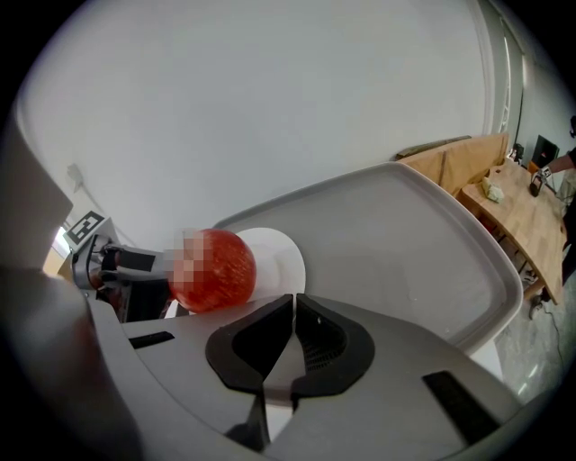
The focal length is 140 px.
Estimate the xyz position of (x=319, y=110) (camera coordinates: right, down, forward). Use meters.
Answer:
(0.064, -0.282, 0.256)

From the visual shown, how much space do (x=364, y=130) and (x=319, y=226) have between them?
0.337 metres

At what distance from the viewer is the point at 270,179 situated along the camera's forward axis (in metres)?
0.356

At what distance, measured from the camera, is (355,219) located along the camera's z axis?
0.163m

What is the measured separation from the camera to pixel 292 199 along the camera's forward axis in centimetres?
24.8

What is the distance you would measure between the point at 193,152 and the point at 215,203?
15.5cm

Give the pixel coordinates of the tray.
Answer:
[406,243]

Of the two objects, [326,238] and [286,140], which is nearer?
[326,238]

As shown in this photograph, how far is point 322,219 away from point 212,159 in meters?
0.305

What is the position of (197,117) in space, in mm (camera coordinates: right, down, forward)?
(-212, -250, 213)

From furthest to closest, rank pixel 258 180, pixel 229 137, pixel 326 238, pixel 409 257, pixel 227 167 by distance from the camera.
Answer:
pixel 258 180 → pixel 227 167 → pixel 229 137 → pixel 326 238 → pixel 409 257

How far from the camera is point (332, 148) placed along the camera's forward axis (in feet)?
1.066

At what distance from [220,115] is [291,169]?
0.216 meters

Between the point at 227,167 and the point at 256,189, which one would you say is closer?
the point at 227,167

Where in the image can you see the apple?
[220,269]

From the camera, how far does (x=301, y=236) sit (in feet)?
0.587

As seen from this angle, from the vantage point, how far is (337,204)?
0.194 m

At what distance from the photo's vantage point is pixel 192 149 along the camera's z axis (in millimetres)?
256

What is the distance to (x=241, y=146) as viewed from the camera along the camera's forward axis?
0.929 ft
